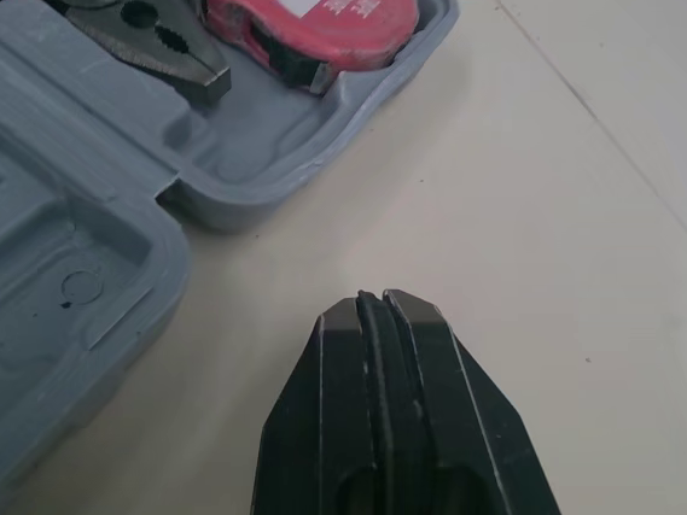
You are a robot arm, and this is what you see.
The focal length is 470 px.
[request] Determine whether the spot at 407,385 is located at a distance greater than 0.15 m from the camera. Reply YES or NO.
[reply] NO
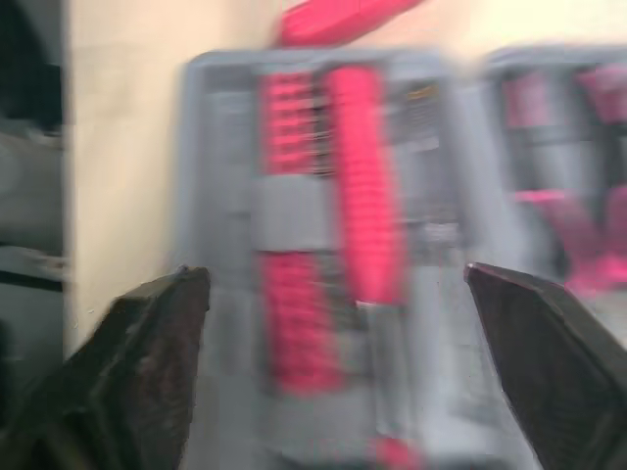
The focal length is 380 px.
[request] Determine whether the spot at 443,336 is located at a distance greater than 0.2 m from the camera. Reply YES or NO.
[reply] NO
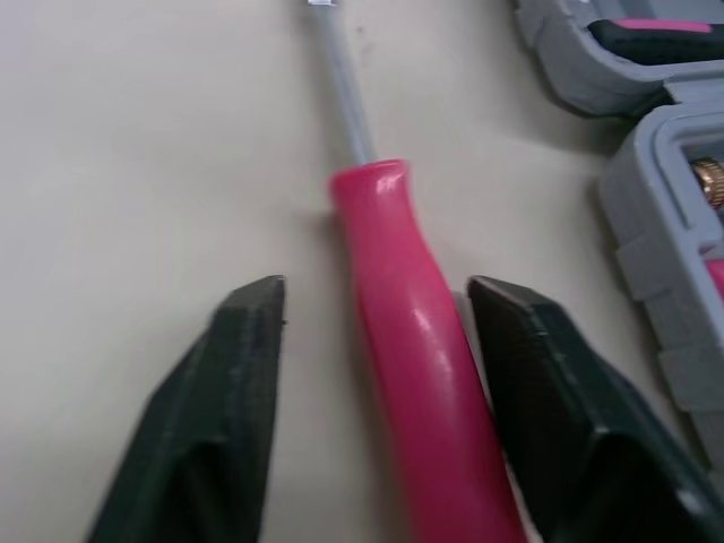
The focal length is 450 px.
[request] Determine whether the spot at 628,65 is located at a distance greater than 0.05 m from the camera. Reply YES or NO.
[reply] YES
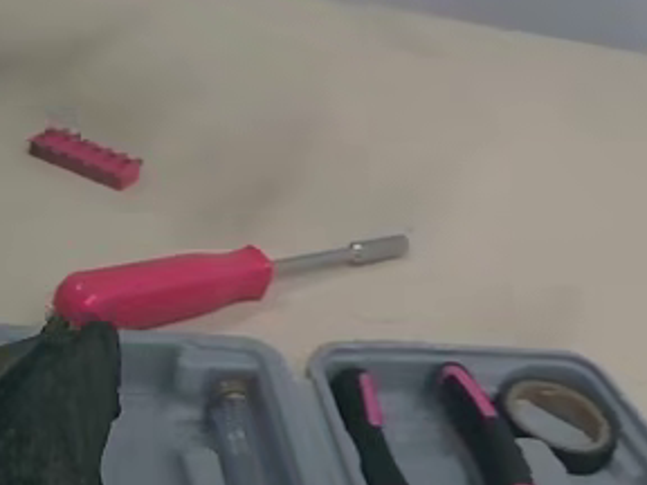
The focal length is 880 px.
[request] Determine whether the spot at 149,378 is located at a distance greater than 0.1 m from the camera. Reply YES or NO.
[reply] YES
